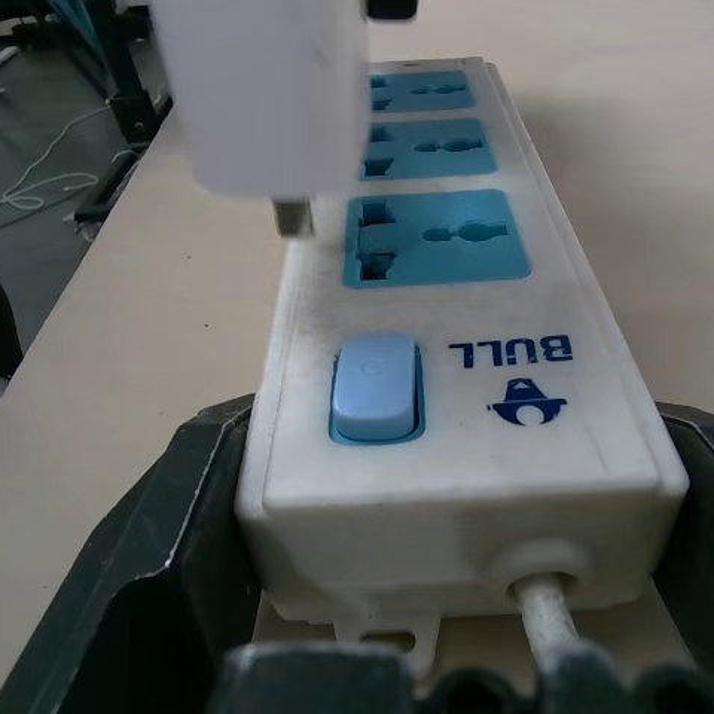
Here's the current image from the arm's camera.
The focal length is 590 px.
> The power strip is how far from the camera? Tell me briefly.
The z-distance from the camera to the power strip is 73 millimeters.
> Looking at the blue switch, how wide is it? Tell me briefly.
The physical width of the blue switch comes out to 11 millimeters.
> How far into the scene is the blue switch, counting from the camera? Tell me briefly.
The z-distance from the camera to the blue switch is 73 millimeters.
